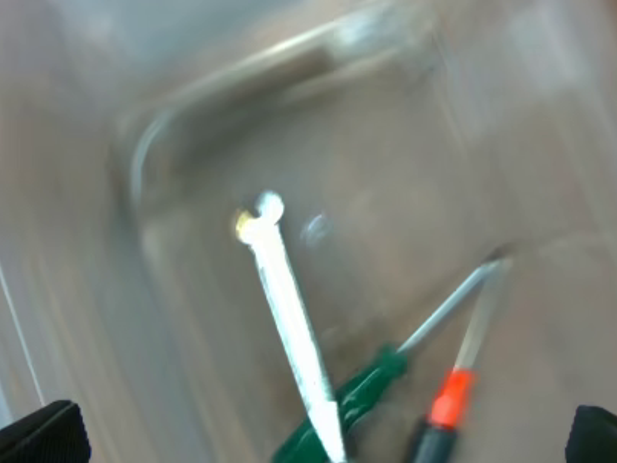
What's the left-right separation from the fingertips to the green screwdriver (centimeters)? Answer in JSON. Use signs: + is right.

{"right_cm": -1.5}

What's the camera's distance to the green screwdriver (centimeters)? Answer in JSON.

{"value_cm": 22.5}

how much do we shift the wrist sideways to center the fingers on the small wrench
In centimeters, please. Answer in JSON. Use signs: + is right.

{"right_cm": -3.4}

find the forward offset of the container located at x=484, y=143 from the fingertips along the gripper's axis
In centimeters, please. Answer in JSON.

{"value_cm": 15.0}

